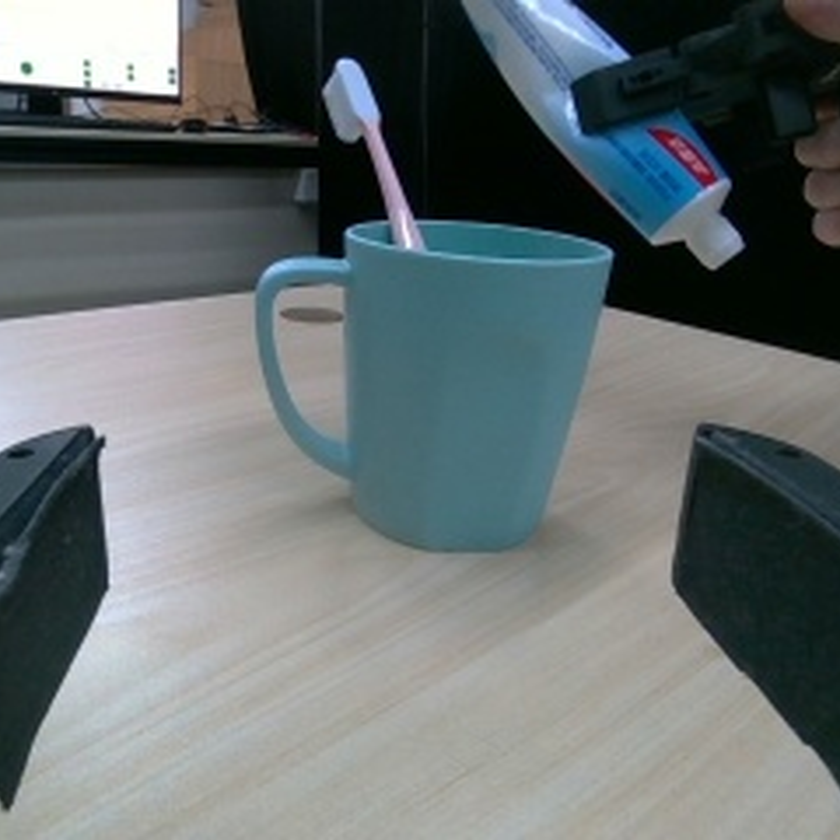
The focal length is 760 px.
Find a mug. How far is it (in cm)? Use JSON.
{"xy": [470, 309], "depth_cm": 22.0}
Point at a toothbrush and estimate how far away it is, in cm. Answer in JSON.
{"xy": [348, 92], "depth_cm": 28.4}
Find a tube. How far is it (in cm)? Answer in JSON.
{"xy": [645, 166], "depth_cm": 30.8}
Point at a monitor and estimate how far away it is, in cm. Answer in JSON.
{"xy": [50, 50], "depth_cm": 161.5}
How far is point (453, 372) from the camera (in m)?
0.23
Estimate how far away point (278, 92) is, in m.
2.10
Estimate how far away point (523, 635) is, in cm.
21.9
